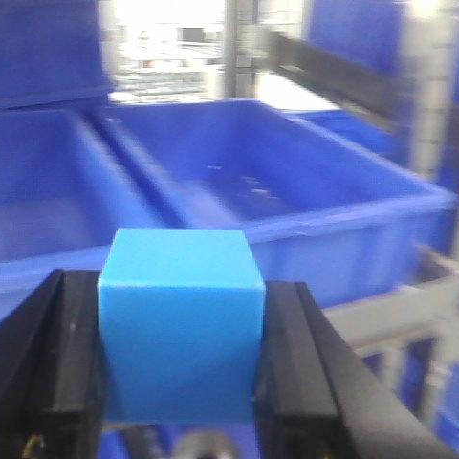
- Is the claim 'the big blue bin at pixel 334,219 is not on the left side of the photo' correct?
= yes
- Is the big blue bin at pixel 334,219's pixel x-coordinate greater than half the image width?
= yes
